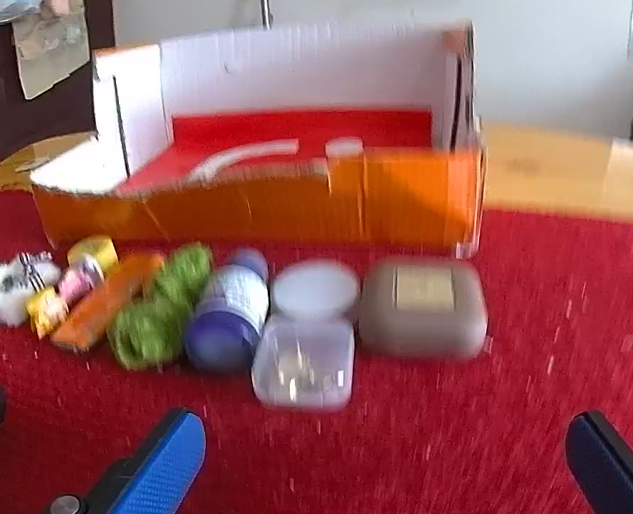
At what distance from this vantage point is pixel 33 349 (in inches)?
7.06

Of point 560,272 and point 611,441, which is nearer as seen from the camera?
point 611,441

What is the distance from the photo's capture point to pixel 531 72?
1114 millimetres

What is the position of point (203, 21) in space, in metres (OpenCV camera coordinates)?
(-0.408, -0.795, 1.313)

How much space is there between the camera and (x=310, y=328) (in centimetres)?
15.8

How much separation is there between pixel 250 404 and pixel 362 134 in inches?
11.99

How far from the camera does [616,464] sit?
0.068 meters

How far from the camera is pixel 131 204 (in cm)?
23.1

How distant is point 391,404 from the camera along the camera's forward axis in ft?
0.472

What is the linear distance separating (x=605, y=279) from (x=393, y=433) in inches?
5.85

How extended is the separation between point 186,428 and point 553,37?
1.358 metres

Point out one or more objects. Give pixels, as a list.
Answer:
- clear plastic case [303,361]

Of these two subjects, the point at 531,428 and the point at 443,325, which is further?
the point at 443,325

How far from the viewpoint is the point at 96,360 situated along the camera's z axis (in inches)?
6.76

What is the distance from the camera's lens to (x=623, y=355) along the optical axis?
14.8 centimetres

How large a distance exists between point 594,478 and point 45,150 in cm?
68.3

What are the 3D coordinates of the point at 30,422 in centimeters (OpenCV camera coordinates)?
(-12.0, 6.3, 14.2)

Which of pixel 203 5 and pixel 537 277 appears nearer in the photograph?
pixel 537 277
